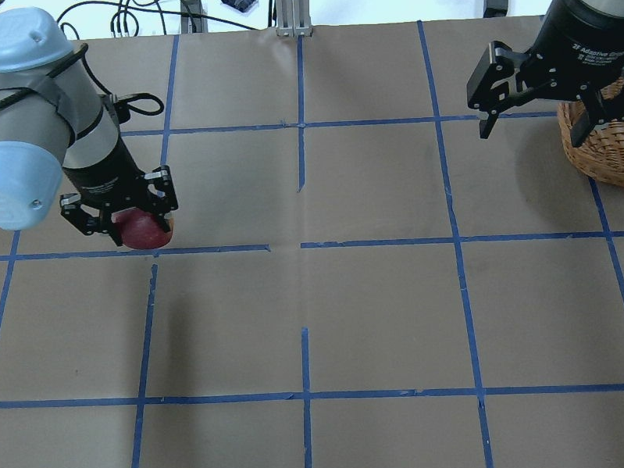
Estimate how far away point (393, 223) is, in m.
0.894
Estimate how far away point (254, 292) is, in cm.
85.9
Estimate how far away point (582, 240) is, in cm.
86.2
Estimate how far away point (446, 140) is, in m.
0.952
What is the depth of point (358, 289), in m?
0.846
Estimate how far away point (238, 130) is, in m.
0.985
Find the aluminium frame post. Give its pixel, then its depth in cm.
(293, 5), 99.9 cm
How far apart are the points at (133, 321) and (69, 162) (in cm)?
34.7
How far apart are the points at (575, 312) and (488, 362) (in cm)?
15.7
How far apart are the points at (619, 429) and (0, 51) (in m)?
0.855
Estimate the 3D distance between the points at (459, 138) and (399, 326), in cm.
35.9
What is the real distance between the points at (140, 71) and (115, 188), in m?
0.527
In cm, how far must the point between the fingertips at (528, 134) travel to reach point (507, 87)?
7.4
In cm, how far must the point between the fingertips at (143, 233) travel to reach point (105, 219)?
7.7
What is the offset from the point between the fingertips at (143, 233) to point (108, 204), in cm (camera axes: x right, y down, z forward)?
-1.6, -3.1, -9.4
